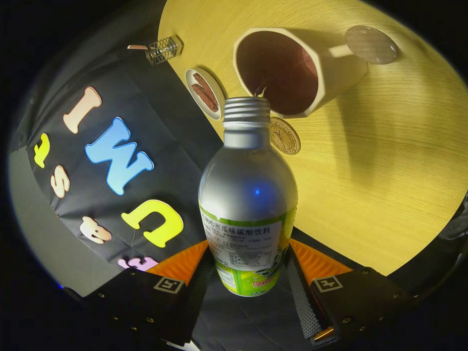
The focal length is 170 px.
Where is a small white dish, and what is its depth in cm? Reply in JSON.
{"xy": [215, 115], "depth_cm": 48.2}
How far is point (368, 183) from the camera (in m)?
0.24
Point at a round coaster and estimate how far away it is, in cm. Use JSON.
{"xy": [284, 137], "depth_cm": 34.7}
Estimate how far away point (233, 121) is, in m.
0.08
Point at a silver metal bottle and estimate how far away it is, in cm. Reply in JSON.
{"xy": [248, 196], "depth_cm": 8.0}
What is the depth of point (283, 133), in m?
0.34
